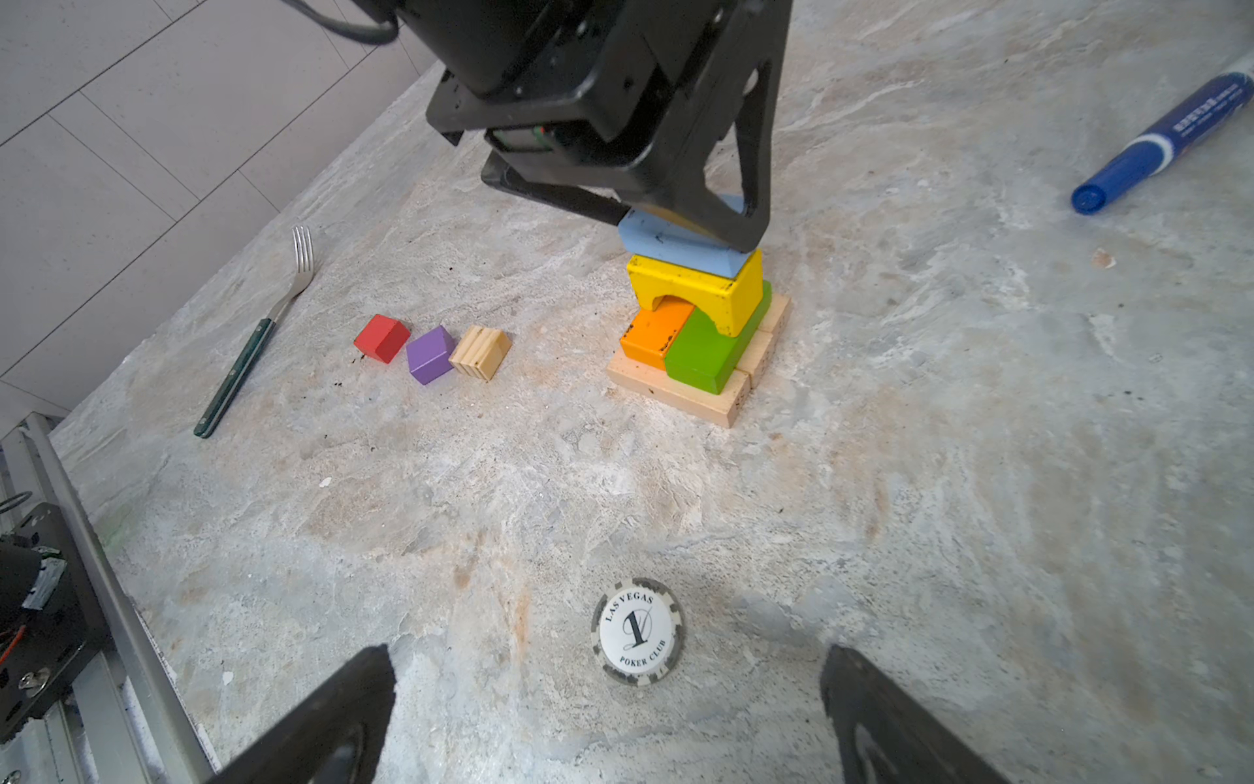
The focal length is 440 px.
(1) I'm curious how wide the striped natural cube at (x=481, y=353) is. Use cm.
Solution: 3.3 cm
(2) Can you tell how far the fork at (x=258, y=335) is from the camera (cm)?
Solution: 40.9 cm
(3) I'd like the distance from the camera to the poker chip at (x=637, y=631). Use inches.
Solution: 7.4 in
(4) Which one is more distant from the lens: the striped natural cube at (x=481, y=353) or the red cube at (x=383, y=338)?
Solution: the red cube
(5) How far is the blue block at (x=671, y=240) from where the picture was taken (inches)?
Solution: 7.5 in
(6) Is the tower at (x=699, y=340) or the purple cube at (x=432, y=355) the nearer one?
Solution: the tower
